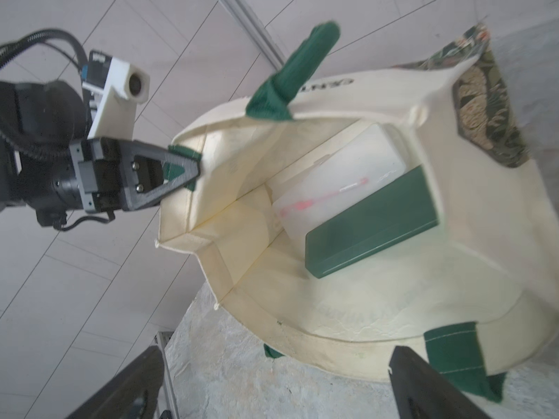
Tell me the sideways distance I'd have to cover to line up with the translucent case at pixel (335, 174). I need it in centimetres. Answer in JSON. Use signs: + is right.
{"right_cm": 7.4}

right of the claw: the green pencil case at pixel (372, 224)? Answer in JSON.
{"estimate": true}

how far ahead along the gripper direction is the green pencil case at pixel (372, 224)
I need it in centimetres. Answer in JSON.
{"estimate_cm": 17.9}

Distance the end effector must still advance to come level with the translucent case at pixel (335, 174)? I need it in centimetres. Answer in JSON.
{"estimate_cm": 24.1}

